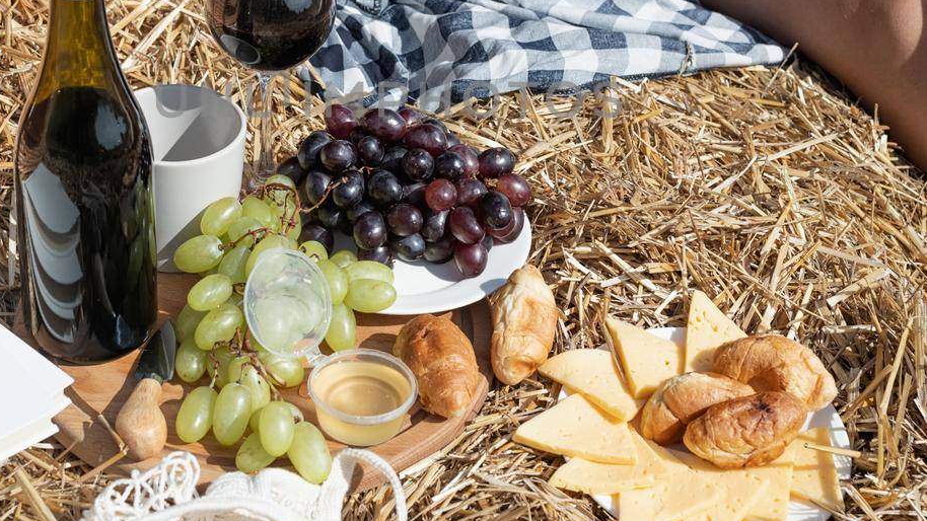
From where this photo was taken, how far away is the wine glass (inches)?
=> About 46.8 inches
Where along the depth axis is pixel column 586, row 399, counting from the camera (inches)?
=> About 48.1 inches
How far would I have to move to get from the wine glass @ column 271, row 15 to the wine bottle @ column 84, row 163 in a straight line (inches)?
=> About 5.7 inches
